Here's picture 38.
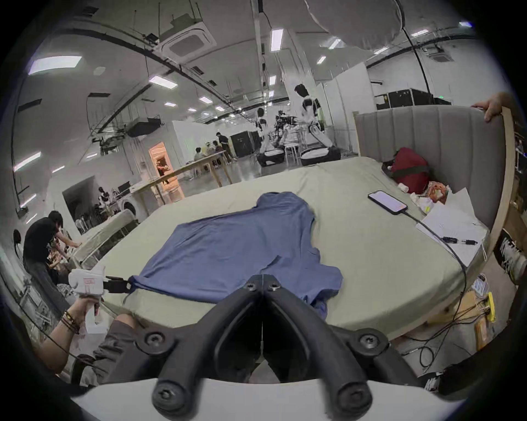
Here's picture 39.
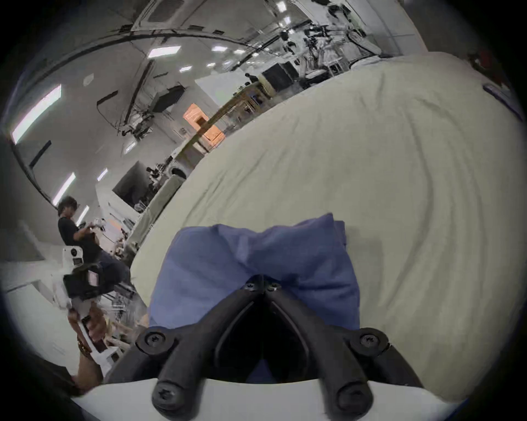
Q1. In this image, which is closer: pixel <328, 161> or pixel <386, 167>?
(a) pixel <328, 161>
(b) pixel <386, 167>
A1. (b)

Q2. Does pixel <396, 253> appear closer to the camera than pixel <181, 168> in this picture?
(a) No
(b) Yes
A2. (b)

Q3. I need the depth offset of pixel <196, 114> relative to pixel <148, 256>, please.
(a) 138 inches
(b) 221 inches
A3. (b)

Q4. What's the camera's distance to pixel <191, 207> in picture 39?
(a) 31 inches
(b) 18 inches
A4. (b)

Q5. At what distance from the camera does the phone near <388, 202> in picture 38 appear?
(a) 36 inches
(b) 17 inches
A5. (b)

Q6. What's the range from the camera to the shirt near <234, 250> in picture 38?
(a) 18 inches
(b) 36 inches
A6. (a)

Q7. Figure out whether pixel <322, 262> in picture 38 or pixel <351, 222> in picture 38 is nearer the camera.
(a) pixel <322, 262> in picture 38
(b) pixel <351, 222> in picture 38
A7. (a)

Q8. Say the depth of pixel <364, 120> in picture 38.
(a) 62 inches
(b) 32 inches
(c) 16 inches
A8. (b)

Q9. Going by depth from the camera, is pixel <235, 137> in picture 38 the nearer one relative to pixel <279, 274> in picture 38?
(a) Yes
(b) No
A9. (b)

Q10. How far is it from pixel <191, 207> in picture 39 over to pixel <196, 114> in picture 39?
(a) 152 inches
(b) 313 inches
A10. (b)

